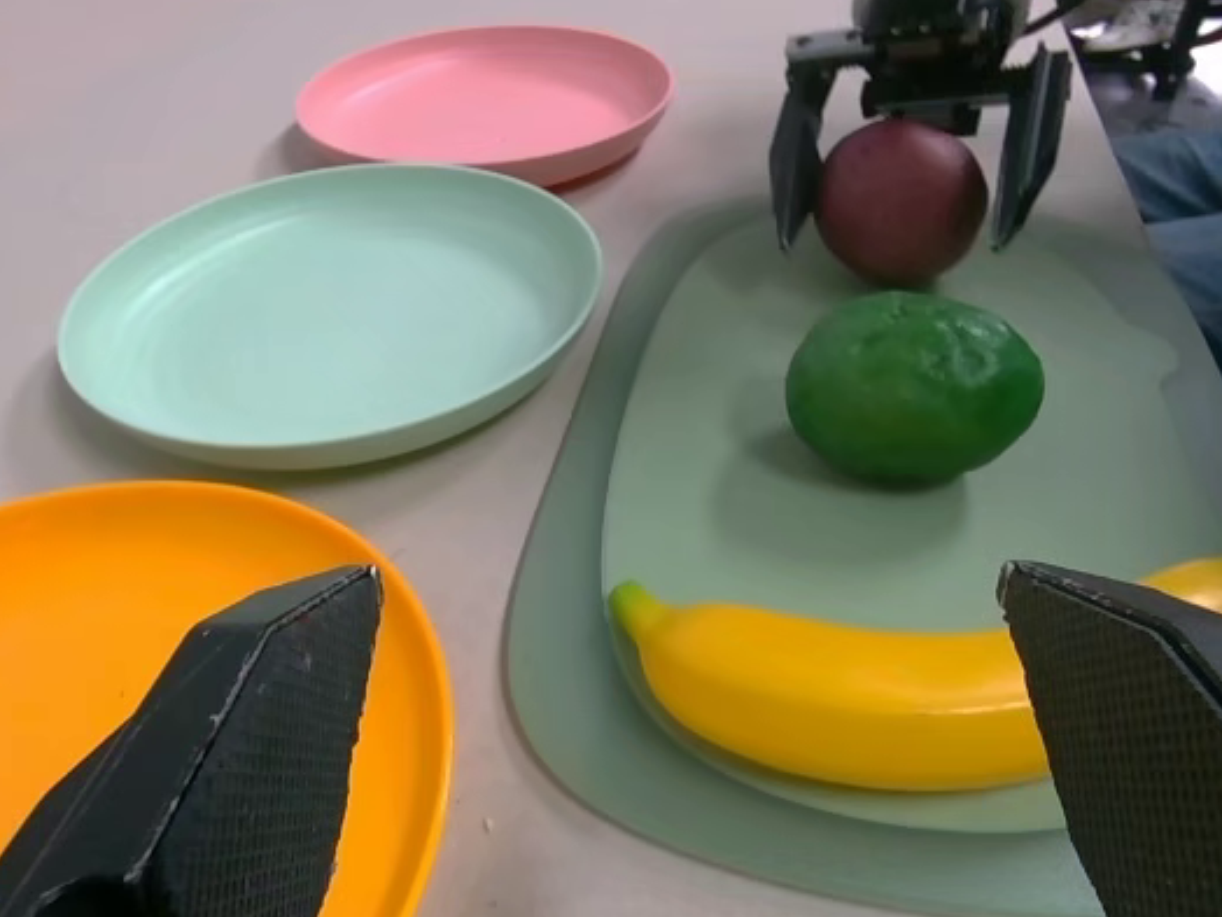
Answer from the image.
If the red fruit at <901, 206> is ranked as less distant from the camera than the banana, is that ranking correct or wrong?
wrong
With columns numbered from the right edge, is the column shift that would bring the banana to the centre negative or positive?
positive
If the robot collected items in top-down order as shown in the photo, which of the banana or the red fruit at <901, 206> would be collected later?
the banana
